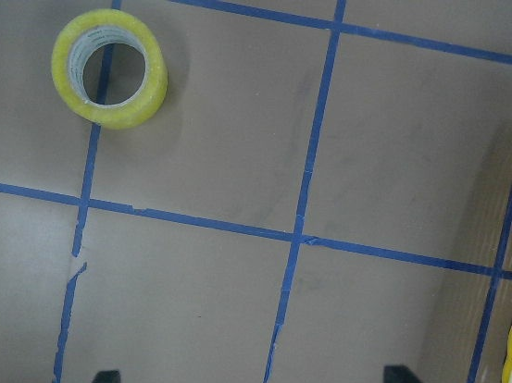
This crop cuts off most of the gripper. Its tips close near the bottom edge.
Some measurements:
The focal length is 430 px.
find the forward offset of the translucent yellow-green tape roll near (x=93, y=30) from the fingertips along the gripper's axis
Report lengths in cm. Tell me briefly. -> Approx. 29 cm.
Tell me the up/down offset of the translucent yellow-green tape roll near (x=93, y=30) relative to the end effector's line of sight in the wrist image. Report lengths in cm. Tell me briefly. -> Around 22 cm up, I think.
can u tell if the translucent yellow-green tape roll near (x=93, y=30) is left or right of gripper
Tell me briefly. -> Easy: left.
